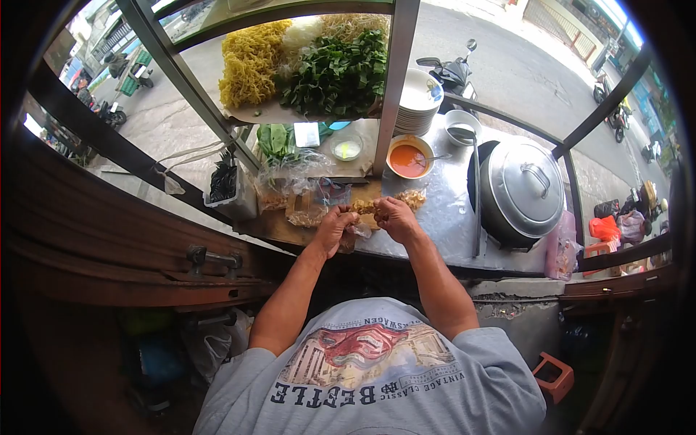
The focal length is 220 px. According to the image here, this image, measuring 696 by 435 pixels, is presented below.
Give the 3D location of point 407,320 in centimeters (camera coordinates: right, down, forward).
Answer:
(12.8, 22.5, 41.2)

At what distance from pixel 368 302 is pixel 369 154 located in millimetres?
428

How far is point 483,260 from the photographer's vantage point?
58.7 cm

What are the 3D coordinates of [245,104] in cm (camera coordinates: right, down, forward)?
(-22.8, -24.4, 42.8)

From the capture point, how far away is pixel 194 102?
31.8 cm

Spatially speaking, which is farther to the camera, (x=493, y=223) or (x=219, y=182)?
(x=493, y=223)

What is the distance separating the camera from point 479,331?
288 mm

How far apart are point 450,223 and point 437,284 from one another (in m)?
0.282

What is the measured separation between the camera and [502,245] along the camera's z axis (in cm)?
58.3

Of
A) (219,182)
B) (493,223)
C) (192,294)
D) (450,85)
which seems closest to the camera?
(192,294)

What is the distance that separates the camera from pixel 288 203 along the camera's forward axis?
25.90 inches

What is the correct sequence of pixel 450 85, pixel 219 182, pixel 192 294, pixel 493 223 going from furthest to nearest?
1. pixel 450 85
2. pixel 493 223
3. pixel 219 182
4. pixel 192 294

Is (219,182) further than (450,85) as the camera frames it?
No

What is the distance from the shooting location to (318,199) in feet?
2.107

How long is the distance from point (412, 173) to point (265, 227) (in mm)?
474

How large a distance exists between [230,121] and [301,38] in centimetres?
24.6

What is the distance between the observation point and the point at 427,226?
0.631 meters

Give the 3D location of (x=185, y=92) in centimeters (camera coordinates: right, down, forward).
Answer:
(-29.6, -22.1, 28.9)

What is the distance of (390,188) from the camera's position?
68.7 centimetres

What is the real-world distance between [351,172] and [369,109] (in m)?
0.289

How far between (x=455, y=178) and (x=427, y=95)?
282 millimetres

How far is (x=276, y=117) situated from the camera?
41.6cm
